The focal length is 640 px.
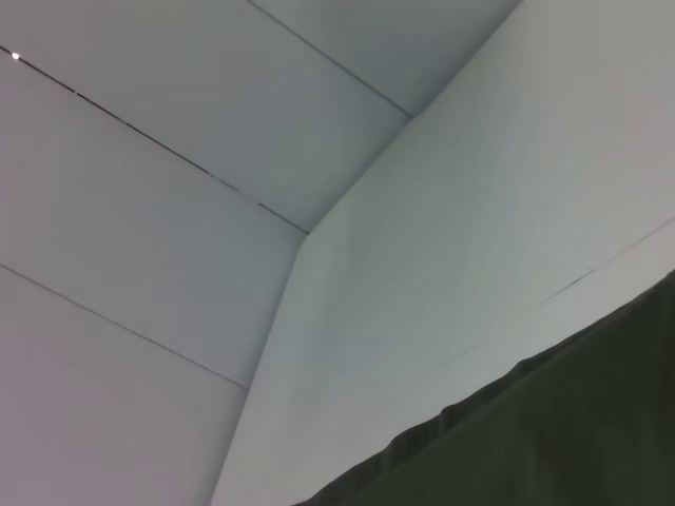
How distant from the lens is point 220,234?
121.9 centimetres

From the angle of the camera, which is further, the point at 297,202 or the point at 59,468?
the point at 297,202

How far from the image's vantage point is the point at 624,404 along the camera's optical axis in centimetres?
34.4

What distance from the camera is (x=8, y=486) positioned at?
839mm

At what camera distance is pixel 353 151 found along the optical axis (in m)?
1.16

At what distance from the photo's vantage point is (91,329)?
100.1 cm

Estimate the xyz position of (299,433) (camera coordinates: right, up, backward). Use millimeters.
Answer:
(-53, -213, -767)

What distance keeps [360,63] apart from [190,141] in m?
0.38

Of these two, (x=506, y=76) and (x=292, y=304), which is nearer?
(x=506, y=76)

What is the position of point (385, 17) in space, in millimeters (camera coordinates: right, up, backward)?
(63, 361, -972)

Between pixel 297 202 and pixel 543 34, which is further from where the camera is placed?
pixel 297 202

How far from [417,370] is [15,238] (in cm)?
73.5

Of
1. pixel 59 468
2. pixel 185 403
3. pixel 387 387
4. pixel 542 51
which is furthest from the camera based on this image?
pixel 185 403

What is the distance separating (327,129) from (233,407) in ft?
1.66

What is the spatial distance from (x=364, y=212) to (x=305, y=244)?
287mm

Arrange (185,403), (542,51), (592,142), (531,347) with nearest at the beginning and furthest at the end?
(531,347)
(592,142)
(542,51)
(185,403)

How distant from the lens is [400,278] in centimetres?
74.2

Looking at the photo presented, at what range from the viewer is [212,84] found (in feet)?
3.69

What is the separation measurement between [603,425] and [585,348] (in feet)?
0.18

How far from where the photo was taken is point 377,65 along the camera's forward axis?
103.1cm

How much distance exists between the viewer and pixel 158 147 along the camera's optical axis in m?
1.24

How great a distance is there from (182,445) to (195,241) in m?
0.37

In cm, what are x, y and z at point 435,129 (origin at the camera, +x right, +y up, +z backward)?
(13.3, 18.5, -93.2)
